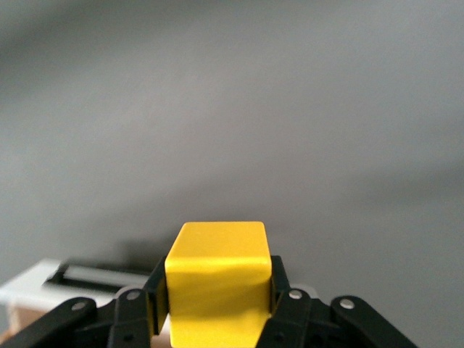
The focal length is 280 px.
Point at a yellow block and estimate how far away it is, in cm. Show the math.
Location: (218, 266)
Opposite edges: (167, 284), (270, 284)
Apparent size = 270 - 167 = 103 px
Actual size ≈ 4.8 cm
Distance from the camera = focal length * actual size / apparent size = 280 * 4.8 / 103 = 13.0 cm
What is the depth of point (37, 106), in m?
0.497
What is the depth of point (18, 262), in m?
0.599
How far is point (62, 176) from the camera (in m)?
0.525
